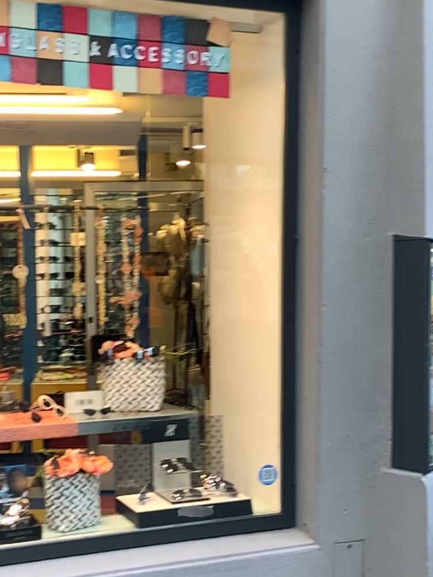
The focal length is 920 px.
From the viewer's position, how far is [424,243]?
12.5 feet

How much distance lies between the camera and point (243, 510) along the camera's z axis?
3932 millimetres

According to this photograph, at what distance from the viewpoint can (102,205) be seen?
161 inches

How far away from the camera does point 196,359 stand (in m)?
4.47

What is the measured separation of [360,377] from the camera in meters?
3.85

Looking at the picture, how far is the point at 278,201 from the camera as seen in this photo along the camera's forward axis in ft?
12.7

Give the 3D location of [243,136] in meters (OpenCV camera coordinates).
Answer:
(0.12, -0.68, 4.15)

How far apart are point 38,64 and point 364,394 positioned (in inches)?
73.3

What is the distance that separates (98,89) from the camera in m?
3.51

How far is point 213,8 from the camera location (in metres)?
3.75

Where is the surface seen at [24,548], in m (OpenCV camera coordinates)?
(-0.73, 1.00, 3.45)

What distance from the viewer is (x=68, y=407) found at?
160 inches

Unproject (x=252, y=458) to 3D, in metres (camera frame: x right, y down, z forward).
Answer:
(0.16, 0.78, 4.17)
